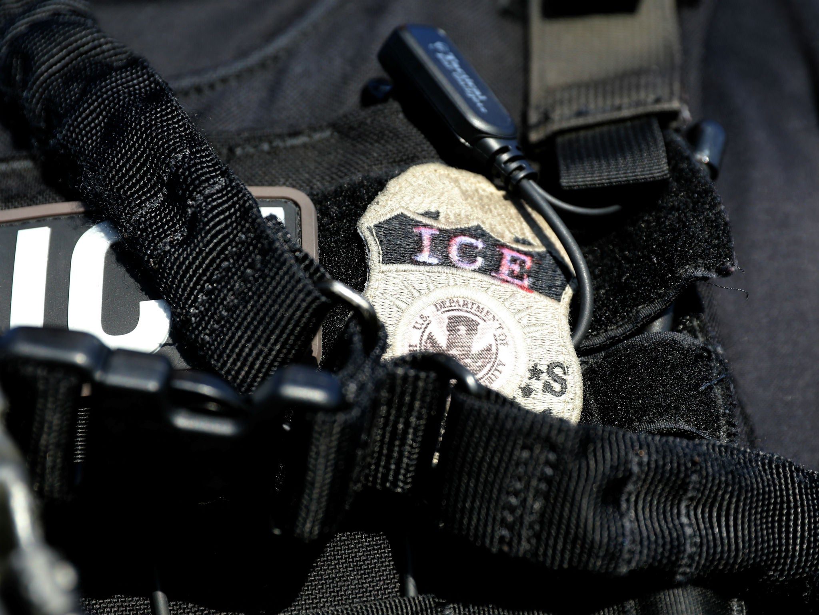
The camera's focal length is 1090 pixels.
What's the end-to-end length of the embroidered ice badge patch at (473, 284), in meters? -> About 0.093 m, I think.
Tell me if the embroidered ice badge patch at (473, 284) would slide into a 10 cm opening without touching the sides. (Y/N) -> Y
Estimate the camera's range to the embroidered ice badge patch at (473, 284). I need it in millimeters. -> About 338 mm from the camera.
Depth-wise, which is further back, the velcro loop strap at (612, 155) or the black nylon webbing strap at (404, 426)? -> The farther one is the velcro loop strap.
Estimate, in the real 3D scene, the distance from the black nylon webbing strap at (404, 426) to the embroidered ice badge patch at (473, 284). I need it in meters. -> Close to 0.060 m.
